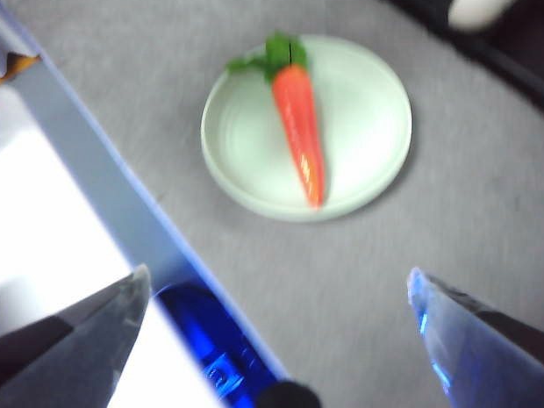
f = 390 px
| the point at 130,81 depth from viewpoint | 44.5 cm |
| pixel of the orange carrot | 301,135 |
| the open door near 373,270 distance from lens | open door not found |
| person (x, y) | not found |
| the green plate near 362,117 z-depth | 39.6 cm |
